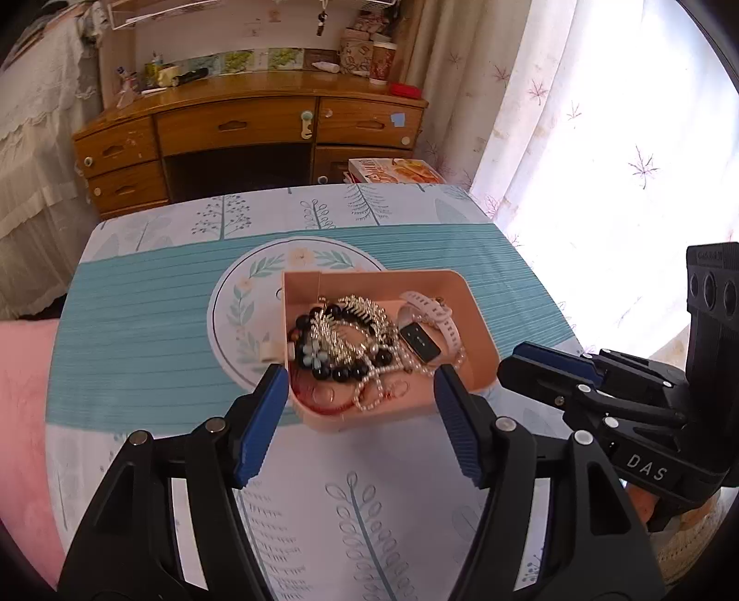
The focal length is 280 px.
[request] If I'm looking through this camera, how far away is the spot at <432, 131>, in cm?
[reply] 84.6
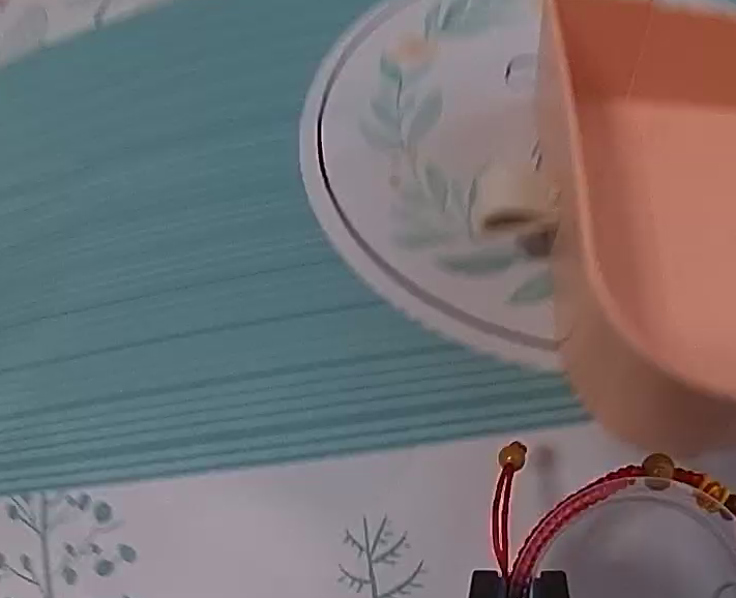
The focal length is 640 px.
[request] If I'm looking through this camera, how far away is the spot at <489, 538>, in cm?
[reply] 14.8
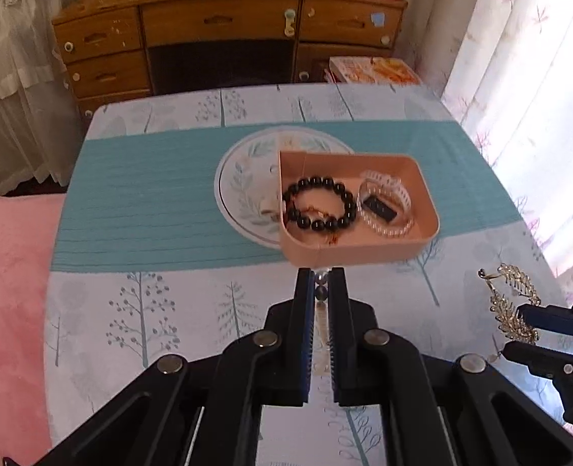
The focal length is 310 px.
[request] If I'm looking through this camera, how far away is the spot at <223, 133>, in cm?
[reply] 44.0
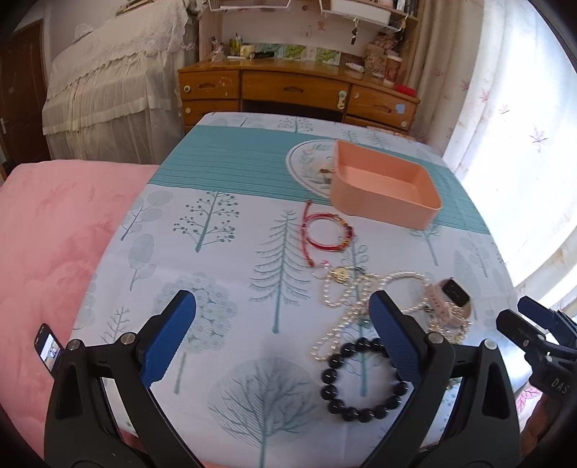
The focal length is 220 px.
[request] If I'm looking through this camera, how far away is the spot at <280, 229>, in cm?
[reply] 27.5
